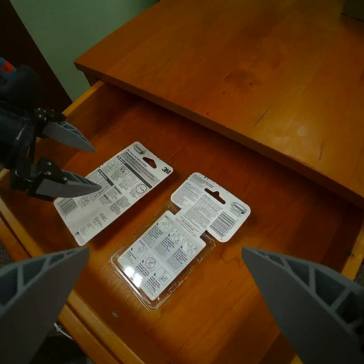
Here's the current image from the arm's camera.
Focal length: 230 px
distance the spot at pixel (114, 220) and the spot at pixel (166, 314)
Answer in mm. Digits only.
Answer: 139
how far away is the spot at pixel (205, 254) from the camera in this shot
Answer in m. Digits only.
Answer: 0.297
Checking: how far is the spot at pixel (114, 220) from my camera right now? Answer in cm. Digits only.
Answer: 30.3
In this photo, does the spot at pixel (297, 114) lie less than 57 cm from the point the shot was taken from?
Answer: yes
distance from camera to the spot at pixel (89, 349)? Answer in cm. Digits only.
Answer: 18.5
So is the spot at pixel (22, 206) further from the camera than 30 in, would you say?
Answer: no
